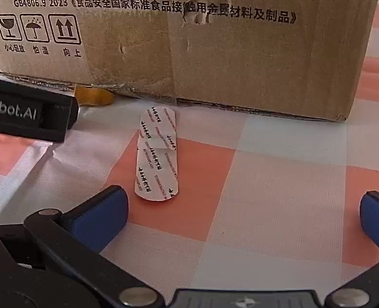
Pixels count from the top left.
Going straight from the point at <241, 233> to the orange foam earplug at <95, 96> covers 4.7 in.
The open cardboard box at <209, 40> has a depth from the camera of 6.7 in.
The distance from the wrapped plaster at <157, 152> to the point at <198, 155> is 0.8 in.
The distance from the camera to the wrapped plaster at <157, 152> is 7.2 in.
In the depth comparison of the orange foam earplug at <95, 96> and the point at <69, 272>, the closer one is the point at <69, 272>.
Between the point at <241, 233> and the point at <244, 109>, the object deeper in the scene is the point at <244, 109>.
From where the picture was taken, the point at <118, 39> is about 7.3 in away.
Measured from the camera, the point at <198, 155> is 7.2 in away.
